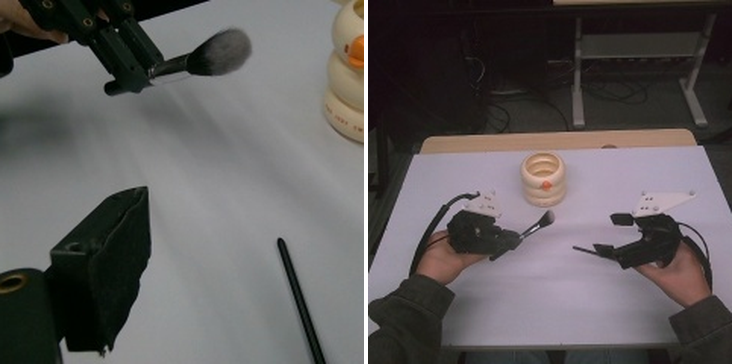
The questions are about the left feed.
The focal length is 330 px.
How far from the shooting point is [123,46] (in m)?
0.218

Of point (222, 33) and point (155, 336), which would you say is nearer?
point (222, 33)

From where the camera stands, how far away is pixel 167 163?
30.6 centimetres

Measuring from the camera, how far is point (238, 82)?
0.371 m

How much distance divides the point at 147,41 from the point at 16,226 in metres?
0.184

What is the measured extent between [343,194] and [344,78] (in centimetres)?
9.2

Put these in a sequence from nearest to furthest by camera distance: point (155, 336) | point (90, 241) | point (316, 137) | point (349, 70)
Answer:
point (90, 241), point (155, 336), point (349, 70), point (316, 137)

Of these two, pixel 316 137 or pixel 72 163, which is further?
pixel 72 163

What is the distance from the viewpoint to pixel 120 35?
23.3 centimetres

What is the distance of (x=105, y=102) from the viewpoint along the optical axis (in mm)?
392

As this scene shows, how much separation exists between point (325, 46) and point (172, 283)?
1.124ft

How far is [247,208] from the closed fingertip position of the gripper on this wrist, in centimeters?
14.7

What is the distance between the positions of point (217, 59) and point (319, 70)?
9.84 inches

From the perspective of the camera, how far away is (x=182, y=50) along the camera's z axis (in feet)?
1.442

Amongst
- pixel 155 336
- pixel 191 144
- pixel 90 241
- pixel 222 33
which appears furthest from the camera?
pixel 191 144

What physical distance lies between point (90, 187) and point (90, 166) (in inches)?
1.07

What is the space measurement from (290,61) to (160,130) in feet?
0.597

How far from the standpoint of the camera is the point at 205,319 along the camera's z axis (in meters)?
0.205

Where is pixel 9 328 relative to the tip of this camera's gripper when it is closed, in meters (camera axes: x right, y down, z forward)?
(-0.053, 0.016, -0.053)

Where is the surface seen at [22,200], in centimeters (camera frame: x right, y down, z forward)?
(-13.7, 1.7, 31.2)

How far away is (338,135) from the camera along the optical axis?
284 millimetres

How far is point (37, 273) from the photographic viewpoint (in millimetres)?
69

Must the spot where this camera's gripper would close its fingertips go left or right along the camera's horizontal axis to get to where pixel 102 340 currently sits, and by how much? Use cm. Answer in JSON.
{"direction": "left", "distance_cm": 4.3}

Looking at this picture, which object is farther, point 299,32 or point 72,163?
point 299,32

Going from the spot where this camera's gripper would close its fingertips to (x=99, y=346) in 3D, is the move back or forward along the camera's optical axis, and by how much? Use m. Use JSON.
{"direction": "back", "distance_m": 0.037}

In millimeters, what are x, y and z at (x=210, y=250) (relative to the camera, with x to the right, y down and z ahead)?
(21, 49, 237)

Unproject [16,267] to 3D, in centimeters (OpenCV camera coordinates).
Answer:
(-12.2, 6.4, 26.7)
